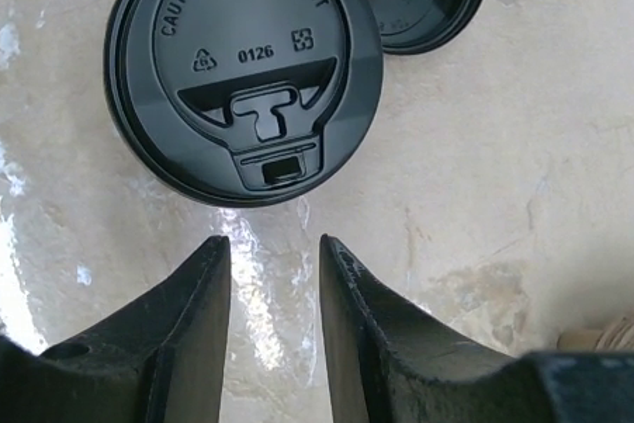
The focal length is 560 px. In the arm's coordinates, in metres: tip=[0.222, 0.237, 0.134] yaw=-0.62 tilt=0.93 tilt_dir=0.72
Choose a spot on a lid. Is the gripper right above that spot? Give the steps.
Lid: pixel (245, 63)
Where the gripper would land: (201, 224)
Offset right in the picture ≈ -0.004 m
Offset up in the picture ≈ 0.054 m
Picture right, in the arm's axes = (cos(yaw), sin(yaw)) = (cos(-0.62), sin(-0.62)) = (0.814, -0.581)
Picture up, in the arm's axes = (-sin(yaw), cos(yaw)) = (0.581, 0.814)
Move = offset right * picture right + offset up * picture up = -0.004 * (0.814, -0.581) + 0.054 * (0.581, 0.814) = (0.028, 0.046) m
New position = tip + move = (0.222, 0.237) + (0.028, 0.046) = (0.250, 0.283) m
Distance to move = sqrt(0.028^2 + 0.046^2) = 0.054 m
Lined up (within 0.02 m)? 0.054 >= 0.02, so no
